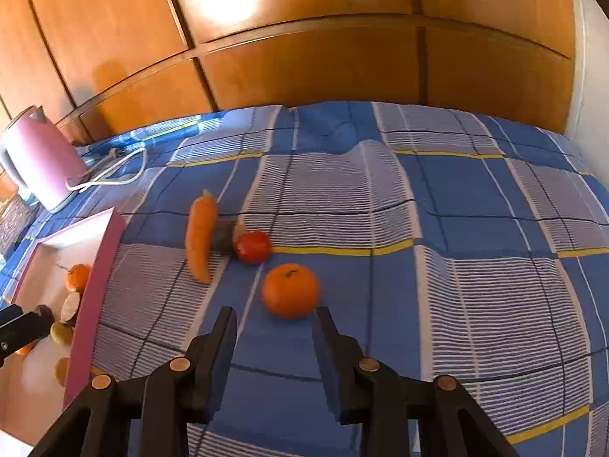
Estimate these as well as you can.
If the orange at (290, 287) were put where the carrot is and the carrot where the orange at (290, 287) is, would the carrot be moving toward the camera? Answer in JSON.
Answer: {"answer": "yes"}
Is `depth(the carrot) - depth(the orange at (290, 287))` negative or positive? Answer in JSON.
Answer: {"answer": "positive"}
